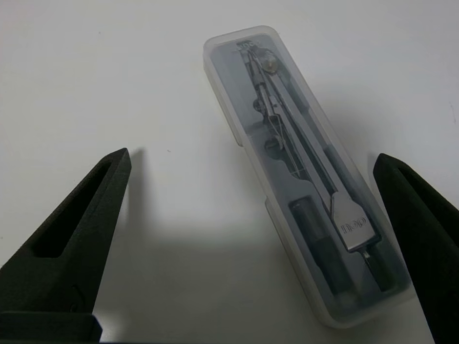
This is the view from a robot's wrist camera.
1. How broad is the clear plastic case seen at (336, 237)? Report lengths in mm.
40 mm
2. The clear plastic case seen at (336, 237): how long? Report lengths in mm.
142 mm
